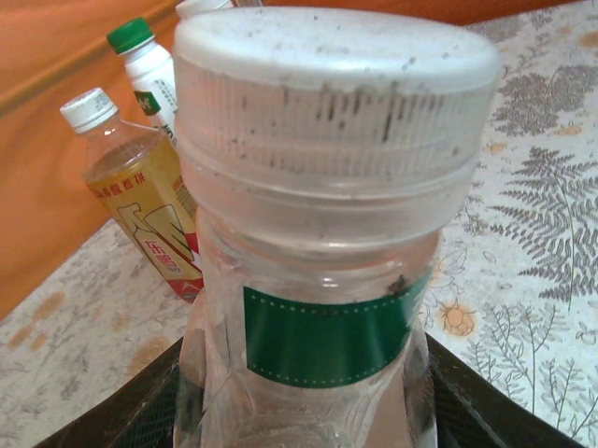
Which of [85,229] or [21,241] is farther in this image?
[85,229]

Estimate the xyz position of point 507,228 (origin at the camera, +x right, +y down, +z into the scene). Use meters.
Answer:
(0.150, 0.004, 0.262)

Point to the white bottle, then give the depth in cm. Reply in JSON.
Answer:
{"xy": [150, 76], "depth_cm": 34.4}

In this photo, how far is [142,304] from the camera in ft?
1.17

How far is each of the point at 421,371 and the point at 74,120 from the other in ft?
0.80

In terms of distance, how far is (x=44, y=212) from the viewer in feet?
1.65

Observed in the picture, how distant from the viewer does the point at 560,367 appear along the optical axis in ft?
0.61

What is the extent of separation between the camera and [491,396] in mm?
59

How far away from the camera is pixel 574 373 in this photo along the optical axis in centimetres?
18.3

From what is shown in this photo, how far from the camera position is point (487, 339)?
0.21 meters

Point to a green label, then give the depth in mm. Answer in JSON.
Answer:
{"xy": [322, 337], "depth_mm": 71}

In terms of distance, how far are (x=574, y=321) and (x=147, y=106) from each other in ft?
1.27

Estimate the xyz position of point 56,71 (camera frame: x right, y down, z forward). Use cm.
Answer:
(-34.0, -21.2, 50.4)

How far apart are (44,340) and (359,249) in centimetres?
42.9

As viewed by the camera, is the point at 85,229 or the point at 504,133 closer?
the point at 504,133

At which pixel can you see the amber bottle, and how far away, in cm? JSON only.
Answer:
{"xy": [150, 200], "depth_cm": 24.9}

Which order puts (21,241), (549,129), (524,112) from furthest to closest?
(21,241) → (524,112) → (549,129)

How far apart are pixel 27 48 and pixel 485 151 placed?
0.57 m

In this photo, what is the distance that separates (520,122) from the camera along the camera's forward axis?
0.34 meters

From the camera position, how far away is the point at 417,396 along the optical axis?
8.2cm
